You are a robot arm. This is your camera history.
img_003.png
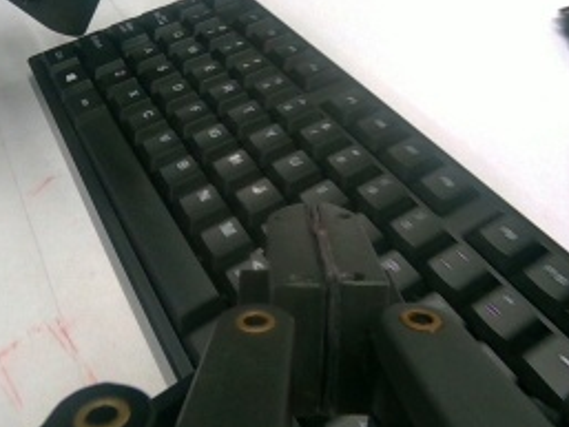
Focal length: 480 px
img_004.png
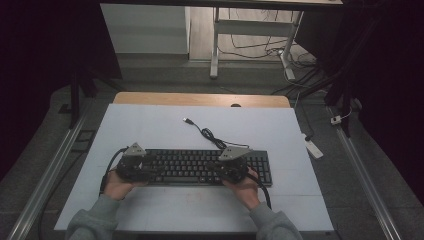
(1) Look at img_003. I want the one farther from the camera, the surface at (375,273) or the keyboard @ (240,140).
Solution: The keyboard @ (240,140).
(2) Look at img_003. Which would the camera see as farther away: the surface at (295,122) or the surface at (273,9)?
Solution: The surface at (273,9).
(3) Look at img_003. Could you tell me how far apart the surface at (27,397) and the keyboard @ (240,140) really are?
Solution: Roughly 12.2 centimetres.
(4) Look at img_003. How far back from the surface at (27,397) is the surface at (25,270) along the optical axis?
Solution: Roughly 3.1 centimetres.
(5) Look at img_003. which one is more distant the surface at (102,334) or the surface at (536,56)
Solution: The surface at (536,56).
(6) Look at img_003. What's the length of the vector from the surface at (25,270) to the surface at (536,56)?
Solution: Roughly 27.2 centimetres.
